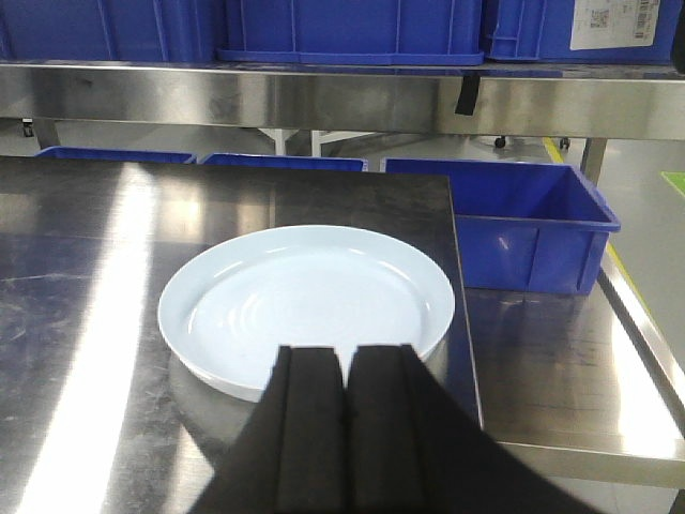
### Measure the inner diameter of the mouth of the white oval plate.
168 mm.

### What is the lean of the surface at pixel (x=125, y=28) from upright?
2°.

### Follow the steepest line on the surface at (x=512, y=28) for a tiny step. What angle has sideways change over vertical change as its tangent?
7°.

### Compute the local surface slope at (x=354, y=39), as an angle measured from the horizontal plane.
87°.

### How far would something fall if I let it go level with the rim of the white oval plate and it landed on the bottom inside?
18 mm.

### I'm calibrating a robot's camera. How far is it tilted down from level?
30°.

